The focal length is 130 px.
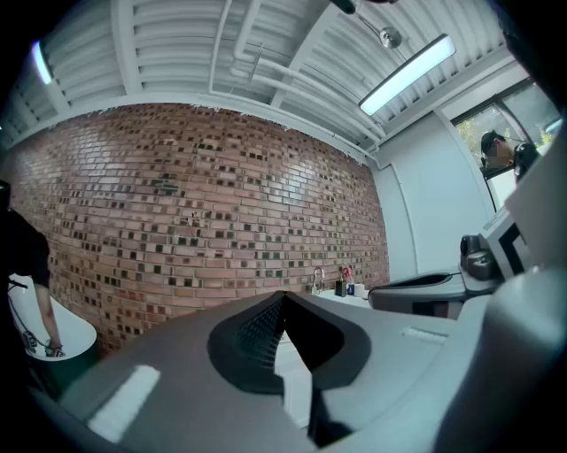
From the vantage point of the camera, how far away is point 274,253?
0.906 metres

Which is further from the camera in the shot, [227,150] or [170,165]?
[227,150]

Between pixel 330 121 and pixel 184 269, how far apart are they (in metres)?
2.440

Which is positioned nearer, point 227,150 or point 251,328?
point 251,328

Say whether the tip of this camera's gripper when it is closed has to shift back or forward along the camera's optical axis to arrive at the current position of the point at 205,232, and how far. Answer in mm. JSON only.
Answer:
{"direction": "forward", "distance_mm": 645}

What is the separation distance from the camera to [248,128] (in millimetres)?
1074

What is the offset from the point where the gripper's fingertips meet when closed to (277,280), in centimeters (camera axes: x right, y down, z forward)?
(-4.7, 32.2, 76.1)

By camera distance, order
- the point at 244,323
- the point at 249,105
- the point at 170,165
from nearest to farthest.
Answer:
the point at 244,323 → the point at 170,165 → the point at 249,105

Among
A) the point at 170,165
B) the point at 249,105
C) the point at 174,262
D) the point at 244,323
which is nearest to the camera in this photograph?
the point at 244,323

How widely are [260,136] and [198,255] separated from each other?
112.6 cm

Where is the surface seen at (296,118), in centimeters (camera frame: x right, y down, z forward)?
(14.2, -119.7, 123.6)

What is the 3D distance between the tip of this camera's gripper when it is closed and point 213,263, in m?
0.775

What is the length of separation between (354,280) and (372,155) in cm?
195.0

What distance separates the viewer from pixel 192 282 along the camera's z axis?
656 millimetres

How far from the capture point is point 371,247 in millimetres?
1398

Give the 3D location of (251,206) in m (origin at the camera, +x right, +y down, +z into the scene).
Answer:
(-0.227, -0.137, 0.914)

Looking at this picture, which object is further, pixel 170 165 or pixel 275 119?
pixel 275 119

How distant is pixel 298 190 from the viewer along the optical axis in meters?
1.121

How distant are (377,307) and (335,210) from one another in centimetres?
123.8

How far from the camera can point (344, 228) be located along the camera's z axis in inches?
49.37

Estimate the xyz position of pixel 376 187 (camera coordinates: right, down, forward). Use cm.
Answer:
(146.9, -62.0, 182.9)

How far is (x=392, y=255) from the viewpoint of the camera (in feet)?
4.922

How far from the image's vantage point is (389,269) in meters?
1.501

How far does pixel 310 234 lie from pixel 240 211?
1.875ft

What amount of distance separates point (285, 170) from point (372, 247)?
1309mm

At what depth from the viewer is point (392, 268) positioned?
4.848 ft

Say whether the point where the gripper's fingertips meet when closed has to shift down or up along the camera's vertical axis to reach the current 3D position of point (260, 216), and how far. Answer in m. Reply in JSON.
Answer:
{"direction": "up", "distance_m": 0.122}
